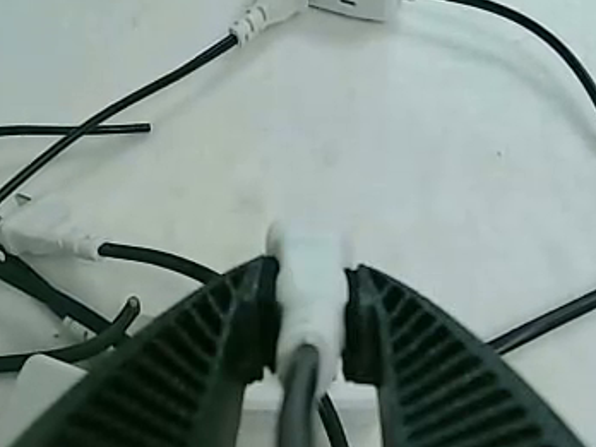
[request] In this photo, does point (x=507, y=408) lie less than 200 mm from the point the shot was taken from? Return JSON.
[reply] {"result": true}
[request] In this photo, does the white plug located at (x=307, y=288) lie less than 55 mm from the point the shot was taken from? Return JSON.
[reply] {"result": false}
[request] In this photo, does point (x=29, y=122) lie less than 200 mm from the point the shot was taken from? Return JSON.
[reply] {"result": false}
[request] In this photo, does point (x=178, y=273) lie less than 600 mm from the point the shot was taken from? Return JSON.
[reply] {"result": true}
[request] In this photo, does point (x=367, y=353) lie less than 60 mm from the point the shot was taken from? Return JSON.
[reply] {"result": false}
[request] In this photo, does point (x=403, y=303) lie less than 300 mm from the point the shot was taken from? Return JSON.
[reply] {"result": true}
